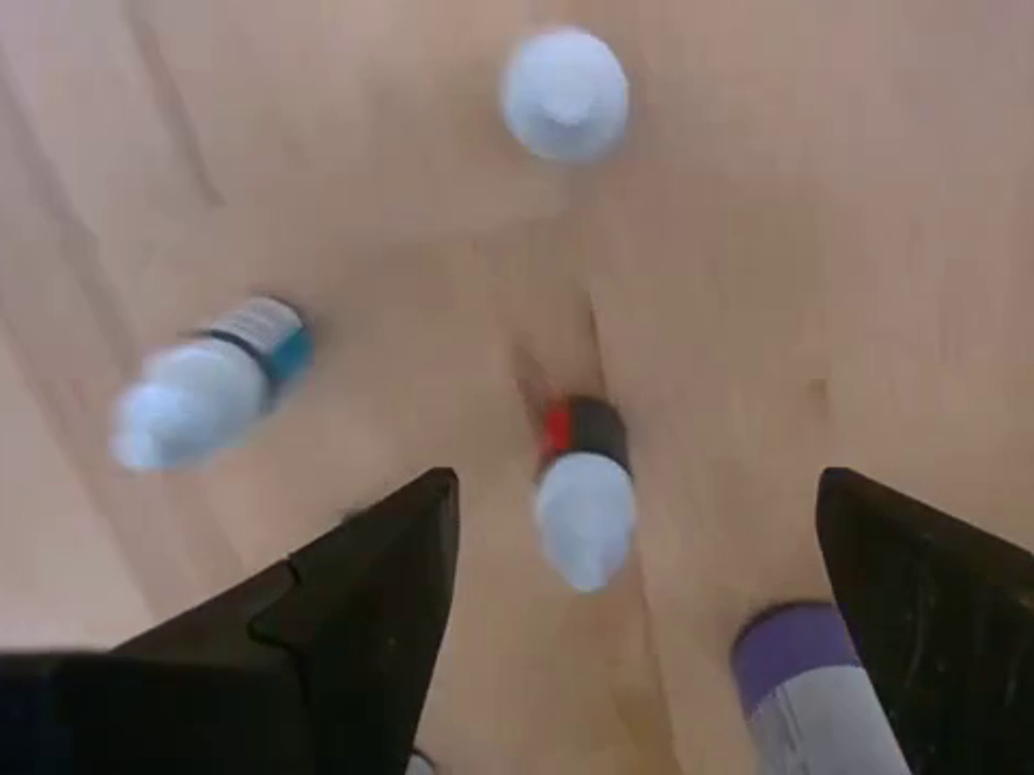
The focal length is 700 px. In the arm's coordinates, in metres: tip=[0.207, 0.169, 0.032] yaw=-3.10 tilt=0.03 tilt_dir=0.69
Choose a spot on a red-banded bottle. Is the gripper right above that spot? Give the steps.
Red-banded bottle: at (580, 494)
Spot straight below the gripper: (643, 400)
Error right in the picture ≈ -0.013 m
Error up in the picture ≈ -0.002 m
Picture right, in the arm's axes = (cos(yaw), sin(yaw)) = (cos(-3.10), sin(-3.10)) = (-0.999, -0.042)
Picture up, in the arm's axes = (-sin(yaw), cos(yaw)) = (0.042, -0.999)
Move = error right · picture right + error up · picture up = -0.013 · (-0.999, -0.042) + (-0.002) · (0.042, -0.999) = (0.013, 0.003) m
Target = tip + move = (0.207, 0.169) + (0.013, 0.003) = (0.220, 0.172) m
Length of the move = √(0.013² + 0.003²) = 0.013 m
Lined up (within 0.02 m)? 0.013 < 0.02, so yes
